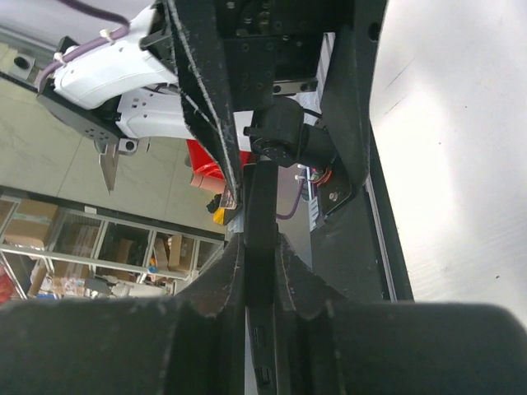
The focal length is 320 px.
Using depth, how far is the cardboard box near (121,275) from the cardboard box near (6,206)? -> I'd say 925 millimetres.
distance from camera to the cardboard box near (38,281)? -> It's about 2423 millimetres away.
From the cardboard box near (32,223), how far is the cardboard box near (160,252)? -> Looks like 915 millimetres.
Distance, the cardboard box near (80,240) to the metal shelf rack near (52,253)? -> I get 218 millimetres.
